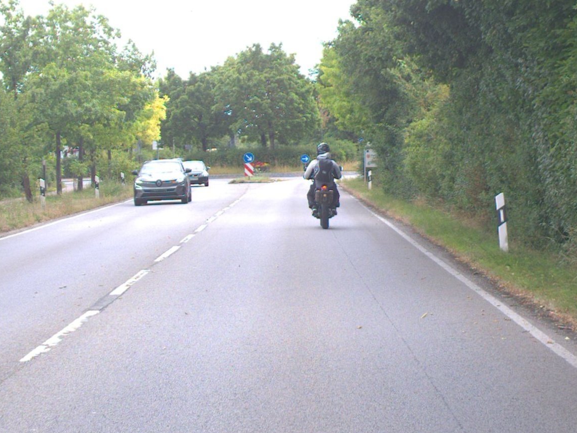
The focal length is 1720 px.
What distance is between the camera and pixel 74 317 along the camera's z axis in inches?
626

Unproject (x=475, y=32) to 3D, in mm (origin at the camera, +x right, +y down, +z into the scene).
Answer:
(3409, -3324, 31328)

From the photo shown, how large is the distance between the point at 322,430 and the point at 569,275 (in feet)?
37.6

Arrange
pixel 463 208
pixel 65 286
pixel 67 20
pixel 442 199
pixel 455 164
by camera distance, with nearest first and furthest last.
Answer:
pixel 65 286 < pixel 463 208 < pixel 455 164 < pixel 442 199 < pixel 67 20

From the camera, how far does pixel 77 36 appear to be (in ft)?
213

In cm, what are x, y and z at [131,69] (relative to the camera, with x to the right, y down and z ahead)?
(-598, -558, 6569)

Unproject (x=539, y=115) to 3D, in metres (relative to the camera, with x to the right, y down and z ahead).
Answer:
(3.79, -1.51, 26.00)

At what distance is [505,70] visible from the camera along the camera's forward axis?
90.4 feet

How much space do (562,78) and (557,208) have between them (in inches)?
160

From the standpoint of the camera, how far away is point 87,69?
6564cm

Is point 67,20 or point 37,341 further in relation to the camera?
point 67,20

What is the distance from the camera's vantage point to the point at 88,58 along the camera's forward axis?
6673 centimetres

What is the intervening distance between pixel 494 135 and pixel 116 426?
22423 mm

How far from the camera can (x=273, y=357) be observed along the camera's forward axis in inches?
501

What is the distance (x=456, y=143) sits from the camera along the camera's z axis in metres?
39.8

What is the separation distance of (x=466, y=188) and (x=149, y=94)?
3565 centimetres

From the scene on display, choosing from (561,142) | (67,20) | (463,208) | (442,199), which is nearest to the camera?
(561,142)

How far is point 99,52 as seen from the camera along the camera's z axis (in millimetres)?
66748

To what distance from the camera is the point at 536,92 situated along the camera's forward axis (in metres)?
24.2

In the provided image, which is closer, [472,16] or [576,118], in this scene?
[576,118]

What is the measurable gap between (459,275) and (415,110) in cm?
2832

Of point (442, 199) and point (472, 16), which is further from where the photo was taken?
point (442, 199)

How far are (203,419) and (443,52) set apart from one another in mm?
28266
